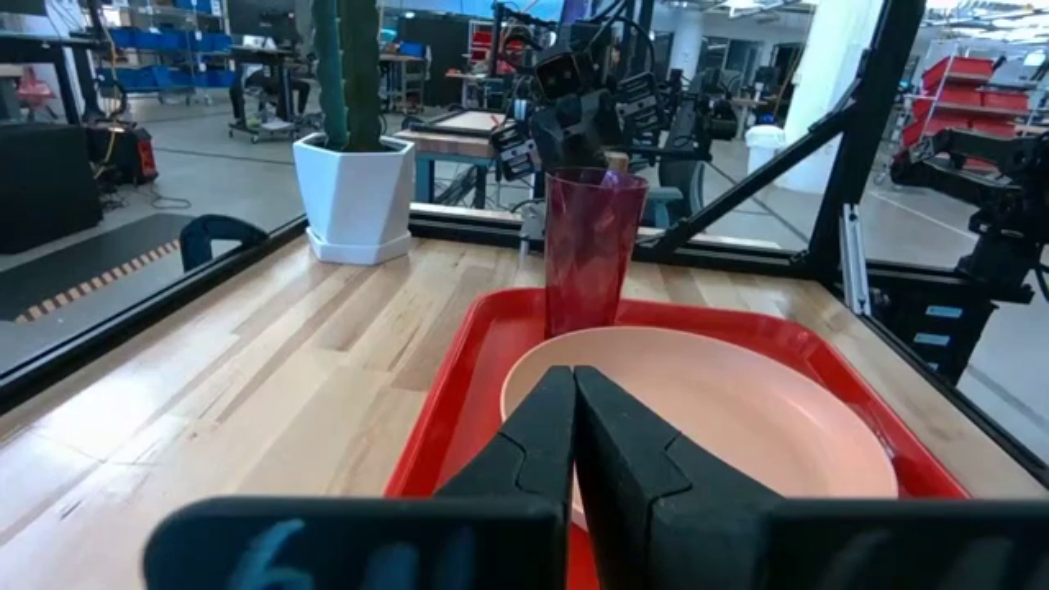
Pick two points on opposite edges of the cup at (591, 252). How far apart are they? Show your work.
True size ≈ 7.4 cm
Edges: (546, 252), (630, 253)
Size in pixels = √((630 − 546)² + (253 − 252)²) = 84 px
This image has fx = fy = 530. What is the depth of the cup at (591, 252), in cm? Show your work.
Depth = focal length × true size / size in pixels = 530 × 7.4 / 84 = 46.7 cm
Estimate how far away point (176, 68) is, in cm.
480.7
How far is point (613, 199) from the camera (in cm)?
43.5
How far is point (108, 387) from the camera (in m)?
0.393
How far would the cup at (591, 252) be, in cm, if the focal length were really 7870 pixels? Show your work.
Depth = focal length × true size / size in pixels = 7870 × 7.4 / 84 = 693.3 cm
